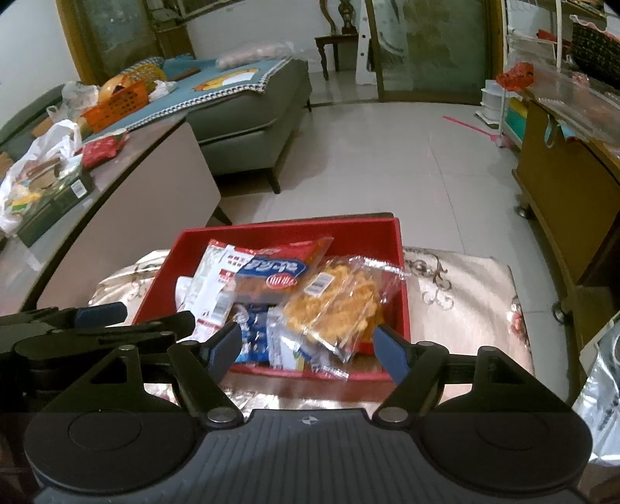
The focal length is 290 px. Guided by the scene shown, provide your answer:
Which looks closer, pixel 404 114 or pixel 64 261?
pixel 64 261

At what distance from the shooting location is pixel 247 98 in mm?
696

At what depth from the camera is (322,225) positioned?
1.088 feet

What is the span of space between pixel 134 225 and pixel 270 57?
0.85 meters

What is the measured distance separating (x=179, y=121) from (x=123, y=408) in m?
0.74

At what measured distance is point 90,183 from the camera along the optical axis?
44.7cm

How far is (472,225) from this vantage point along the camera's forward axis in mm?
735

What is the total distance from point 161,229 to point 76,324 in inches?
18.63

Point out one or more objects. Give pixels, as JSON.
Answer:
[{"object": "silver bag", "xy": [601, 388]}, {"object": "red box", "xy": [391, 240]}]

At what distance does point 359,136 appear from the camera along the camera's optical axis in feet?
3.98

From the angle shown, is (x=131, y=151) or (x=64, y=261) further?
(x=131, y=151)

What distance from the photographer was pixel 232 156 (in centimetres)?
84.4

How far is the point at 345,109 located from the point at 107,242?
1492 mm

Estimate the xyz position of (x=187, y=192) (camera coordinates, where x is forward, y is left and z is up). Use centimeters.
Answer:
(67.8, 31.2, 18.0)

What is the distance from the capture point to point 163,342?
0.11 m

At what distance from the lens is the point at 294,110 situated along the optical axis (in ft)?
3.46

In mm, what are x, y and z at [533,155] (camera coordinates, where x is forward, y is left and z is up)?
(531, -569, 272)

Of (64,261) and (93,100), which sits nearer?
(64,261)
